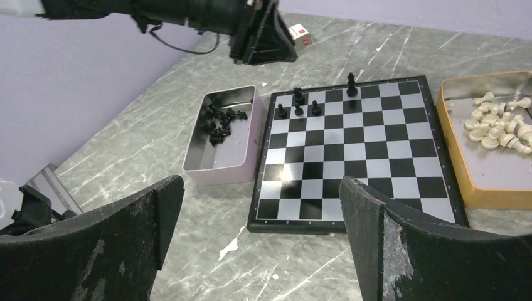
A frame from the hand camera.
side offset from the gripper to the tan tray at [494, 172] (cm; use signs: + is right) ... 30.3
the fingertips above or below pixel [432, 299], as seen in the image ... above
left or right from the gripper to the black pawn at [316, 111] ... right
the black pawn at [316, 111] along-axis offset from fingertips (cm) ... 28.4
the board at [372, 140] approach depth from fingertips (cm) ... 20.1
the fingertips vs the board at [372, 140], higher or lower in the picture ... lower
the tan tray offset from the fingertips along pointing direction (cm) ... 12.8
